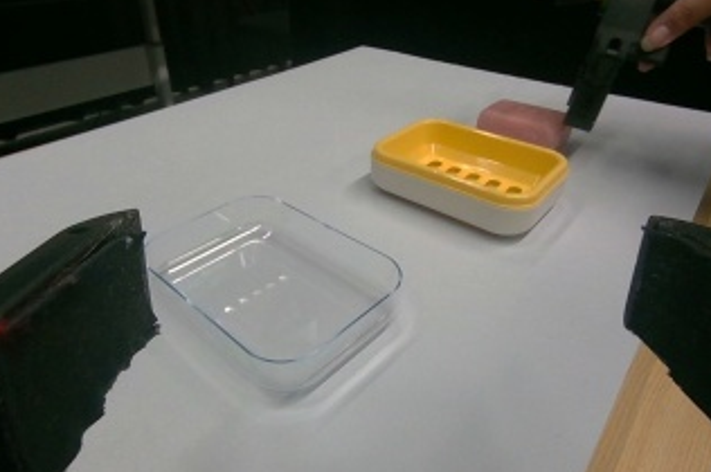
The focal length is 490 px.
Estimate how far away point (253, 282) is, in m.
0.29
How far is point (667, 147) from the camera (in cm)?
46.0
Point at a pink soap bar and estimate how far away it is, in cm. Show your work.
Position in the image: (525, 122)
Edge pixels: (482, 111), (567, 133)
Size in the image = sqrt((567 - 482)**2 + (133 - 111)**2) = 88 px
Physical size ~ 7.6 cm
Depth = focal length * physical size / size in the image = 490 * 7.6 / 88 = 42.3 cm
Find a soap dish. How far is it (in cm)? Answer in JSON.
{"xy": [286, 286], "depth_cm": 29.1}
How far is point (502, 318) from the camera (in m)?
0.27
